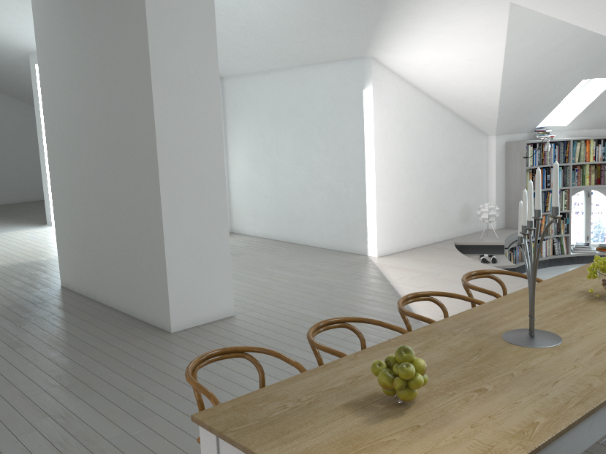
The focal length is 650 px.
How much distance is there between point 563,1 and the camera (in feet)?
19.2

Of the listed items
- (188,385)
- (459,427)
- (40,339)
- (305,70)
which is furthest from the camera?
(305,70)

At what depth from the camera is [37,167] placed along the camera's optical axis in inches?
696

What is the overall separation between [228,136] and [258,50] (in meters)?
2.11

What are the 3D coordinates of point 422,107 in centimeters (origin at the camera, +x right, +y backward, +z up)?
(165, -899, 166)

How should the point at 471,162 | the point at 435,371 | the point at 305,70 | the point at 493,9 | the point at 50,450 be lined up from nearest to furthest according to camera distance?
the point at 435,371 < the point at 50,450 < the point at 493,9 < the point at 305,70 < the point at 471,162

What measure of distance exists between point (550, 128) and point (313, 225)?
4270 millimetres

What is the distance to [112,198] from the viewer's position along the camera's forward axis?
6440mm

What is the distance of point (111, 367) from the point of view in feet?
16.8

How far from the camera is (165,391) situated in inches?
181

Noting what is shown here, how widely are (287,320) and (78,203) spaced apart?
2.78m

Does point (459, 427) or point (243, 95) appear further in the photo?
point (243, 95)

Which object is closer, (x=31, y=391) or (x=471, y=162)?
(x=31, y=391)

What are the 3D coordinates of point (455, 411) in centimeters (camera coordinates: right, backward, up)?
(55, -237, -67)

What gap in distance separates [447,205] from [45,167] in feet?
25.7

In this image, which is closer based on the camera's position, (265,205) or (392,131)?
(392,131)

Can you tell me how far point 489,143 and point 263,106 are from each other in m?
3.56

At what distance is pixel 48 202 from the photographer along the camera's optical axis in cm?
1273

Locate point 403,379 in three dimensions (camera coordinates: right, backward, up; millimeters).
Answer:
(365, -2364, -552)

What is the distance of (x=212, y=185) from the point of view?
19.8 feet

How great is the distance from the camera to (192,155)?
5.87 meters

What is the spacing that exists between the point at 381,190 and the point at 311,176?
1.25m

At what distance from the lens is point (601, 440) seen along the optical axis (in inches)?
146
